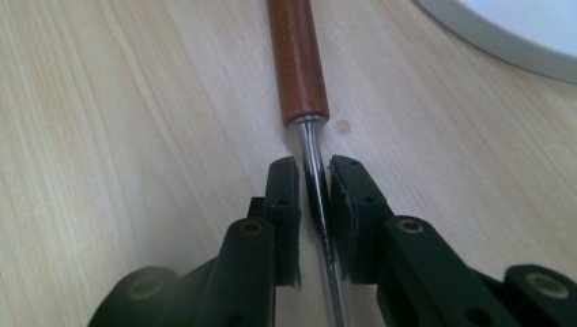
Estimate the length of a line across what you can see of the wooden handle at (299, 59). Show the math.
Real span ≈ 1.4 cm
Endpoints: (276, 62), (319, 57)
Apparent span = sqrt((319 - 276)^2 + (62 - 57)^2) = 43 px
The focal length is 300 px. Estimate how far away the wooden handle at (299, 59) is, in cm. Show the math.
Depth = focal length * real span / apparent span = 300 * 1.4 / 43 = 9.8 cm
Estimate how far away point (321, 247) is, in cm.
8.9
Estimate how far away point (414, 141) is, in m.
0.115
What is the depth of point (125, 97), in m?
0.128
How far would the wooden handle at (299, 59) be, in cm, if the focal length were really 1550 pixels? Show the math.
Depth = focal length * real span / apparent span = 1550 * 1.4 / 43 = 50.5 cm
